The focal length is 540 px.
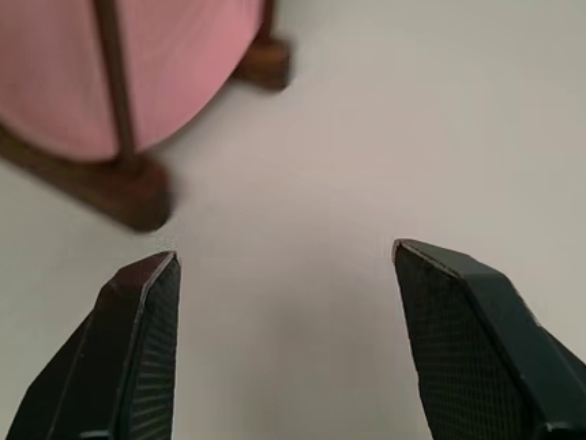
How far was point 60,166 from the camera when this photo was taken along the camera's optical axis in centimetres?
19.8

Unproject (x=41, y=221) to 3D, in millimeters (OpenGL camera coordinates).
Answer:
(-98, 0, -201)

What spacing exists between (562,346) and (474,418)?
0.046 ft

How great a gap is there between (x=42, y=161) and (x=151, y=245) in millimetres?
55

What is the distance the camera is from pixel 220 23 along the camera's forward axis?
9.11 inches

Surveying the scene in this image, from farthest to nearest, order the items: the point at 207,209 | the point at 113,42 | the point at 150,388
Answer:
the point at 207,209, the point at 113,42, the point at 150,388

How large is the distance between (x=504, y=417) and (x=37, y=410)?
0.055m

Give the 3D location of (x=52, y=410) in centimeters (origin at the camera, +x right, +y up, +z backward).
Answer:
(-2.8, -2.2, -5.9)

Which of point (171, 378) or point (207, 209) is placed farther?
point (207, 209)

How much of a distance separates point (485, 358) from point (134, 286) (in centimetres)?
4.7

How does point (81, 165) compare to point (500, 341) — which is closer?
point (500, 341)

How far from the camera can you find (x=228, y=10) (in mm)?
234

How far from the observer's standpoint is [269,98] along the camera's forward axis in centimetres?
26.0

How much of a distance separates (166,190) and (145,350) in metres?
0.141

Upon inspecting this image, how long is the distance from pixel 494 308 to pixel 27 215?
18.4 cm

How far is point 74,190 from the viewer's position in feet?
0.652

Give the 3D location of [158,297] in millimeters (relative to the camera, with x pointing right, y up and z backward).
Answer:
(-20, -11, -77)

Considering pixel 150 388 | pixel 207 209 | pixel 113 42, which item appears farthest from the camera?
pixel 207 209

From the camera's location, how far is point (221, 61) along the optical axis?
23.6 cm

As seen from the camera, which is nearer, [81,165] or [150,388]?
[150,388]

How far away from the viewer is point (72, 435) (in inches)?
2.19

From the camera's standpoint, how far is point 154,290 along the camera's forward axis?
0.250ft

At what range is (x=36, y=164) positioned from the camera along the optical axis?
0.658ft
